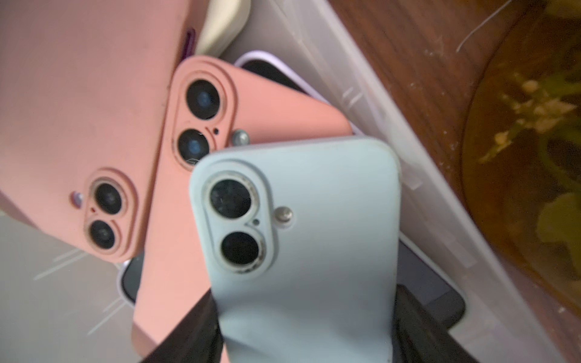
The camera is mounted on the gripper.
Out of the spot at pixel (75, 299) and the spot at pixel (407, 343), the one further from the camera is the spot at pixel (75, 299).
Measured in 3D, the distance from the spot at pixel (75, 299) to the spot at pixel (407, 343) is 19.5 cm.
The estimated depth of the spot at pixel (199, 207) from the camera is 7.0 cm.
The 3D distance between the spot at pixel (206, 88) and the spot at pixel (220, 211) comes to 4.4 cm.
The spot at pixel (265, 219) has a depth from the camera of 7.2 cm.
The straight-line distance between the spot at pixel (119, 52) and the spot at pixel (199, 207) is 7.0 cm.
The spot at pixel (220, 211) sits 7.1 cm from the camera.
